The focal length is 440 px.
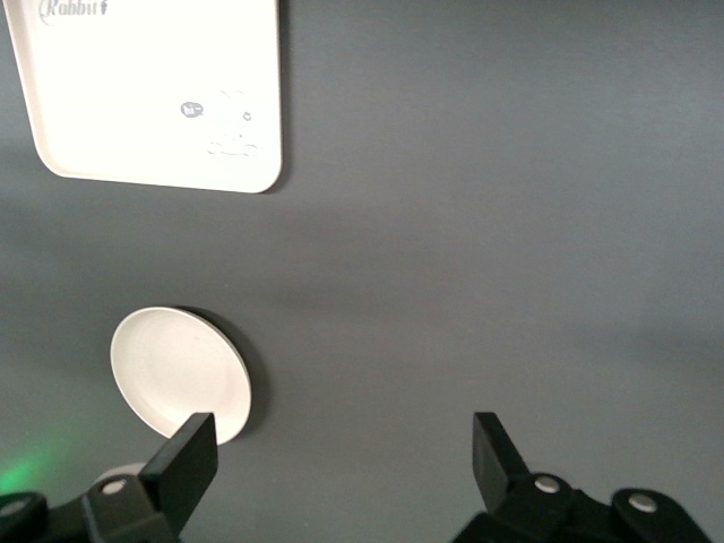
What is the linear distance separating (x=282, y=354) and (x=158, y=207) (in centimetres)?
22.3

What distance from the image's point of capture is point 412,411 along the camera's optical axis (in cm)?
50.9

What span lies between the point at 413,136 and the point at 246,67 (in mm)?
177

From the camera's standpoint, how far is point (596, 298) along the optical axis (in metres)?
0.416

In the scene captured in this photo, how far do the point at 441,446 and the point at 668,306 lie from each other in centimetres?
28.2

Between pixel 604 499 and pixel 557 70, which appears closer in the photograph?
pixel 557 70

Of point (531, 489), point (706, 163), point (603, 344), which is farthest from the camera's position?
point (603, 344)

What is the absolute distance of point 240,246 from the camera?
1.616 ft

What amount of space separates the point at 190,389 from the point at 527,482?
552 millimetres

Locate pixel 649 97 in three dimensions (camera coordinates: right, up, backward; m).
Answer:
(0.233, 0.143, -0.354)

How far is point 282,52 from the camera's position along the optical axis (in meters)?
0.413

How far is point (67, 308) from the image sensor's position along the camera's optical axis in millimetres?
589

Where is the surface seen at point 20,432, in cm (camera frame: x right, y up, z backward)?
(-55.9, -25.9, -70.5)

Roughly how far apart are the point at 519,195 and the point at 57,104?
1.675 ft

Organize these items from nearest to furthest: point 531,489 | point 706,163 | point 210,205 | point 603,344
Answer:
point 531,489
point 706,163
point 603,344
point 210,205

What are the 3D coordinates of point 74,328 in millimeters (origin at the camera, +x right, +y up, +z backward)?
(-402, -77, -599)

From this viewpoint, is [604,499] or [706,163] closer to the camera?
[706,163]

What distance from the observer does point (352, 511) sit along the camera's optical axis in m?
0.584

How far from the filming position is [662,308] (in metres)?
0.404

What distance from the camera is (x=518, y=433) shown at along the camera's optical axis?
1.589 feet

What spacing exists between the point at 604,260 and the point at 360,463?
372 millimetres

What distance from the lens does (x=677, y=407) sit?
1.416ft

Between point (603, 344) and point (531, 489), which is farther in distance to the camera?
point (603, 344)
